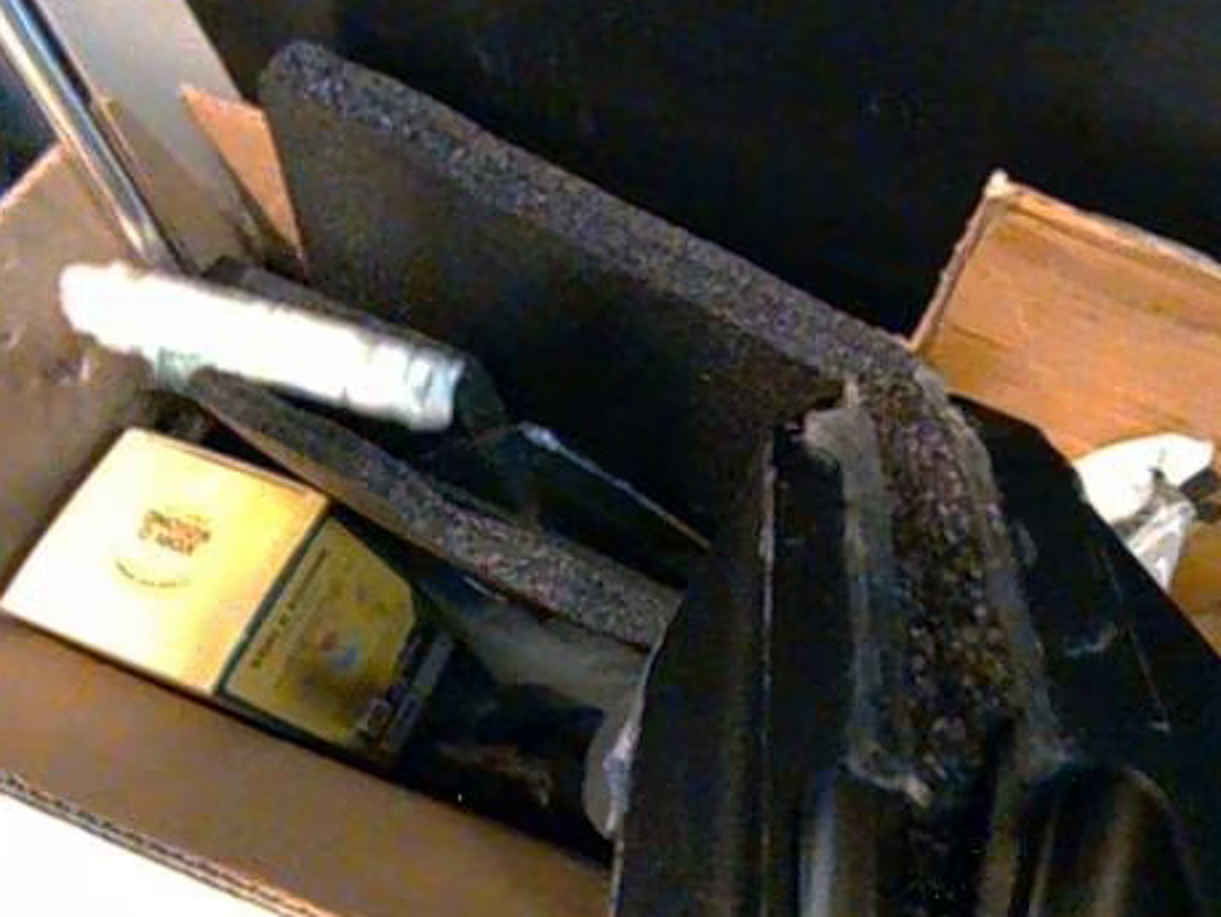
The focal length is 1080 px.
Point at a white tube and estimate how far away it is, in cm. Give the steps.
Position in the image: (254, 345)
Endpoints: (58, 304), (453, 395)
Size in the image = √((453 - 58)² + (395 - 304)²) = 405 px
Real size ≈ 14.7 cm
Depth = focal length · real size / size in the image = 1080 · 14.7 / 405 = 39.2 cm
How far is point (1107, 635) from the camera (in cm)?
6.8
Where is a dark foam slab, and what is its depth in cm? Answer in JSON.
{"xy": [563, 315], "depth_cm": 36.2}
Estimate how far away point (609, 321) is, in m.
0.355
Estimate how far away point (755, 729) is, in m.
0.062
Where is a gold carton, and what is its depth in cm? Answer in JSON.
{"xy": [217, 571], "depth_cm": 37.6}
